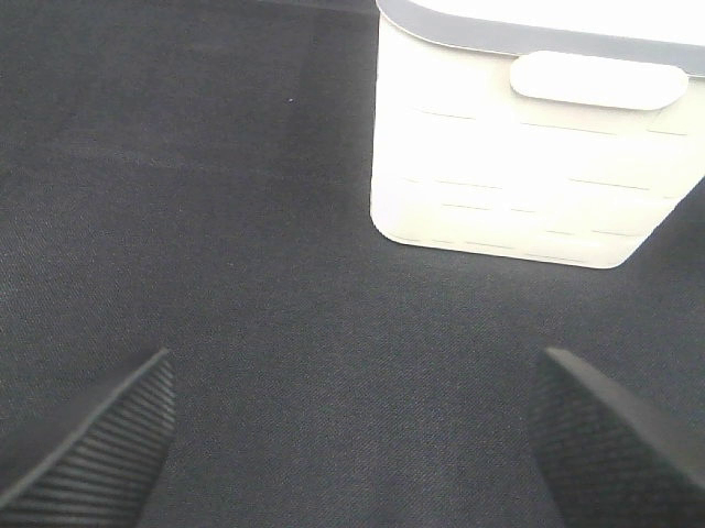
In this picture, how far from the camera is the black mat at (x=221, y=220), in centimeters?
45.8 centimeters

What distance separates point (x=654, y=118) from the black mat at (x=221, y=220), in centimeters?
31.9 centimeters

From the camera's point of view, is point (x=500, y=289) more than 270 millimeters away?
yes

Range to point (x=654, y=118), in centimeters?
31.9 centimeters

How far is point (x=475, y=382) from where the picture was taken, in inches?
15.2 inches

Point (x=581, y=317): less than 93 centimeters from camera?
yes

